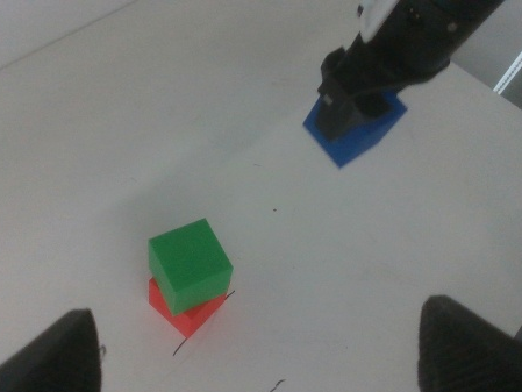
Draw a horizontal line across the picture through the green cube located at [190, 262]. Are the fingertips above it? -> no
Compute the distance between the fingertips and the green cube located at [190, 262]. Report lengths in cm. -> 29.2 cm
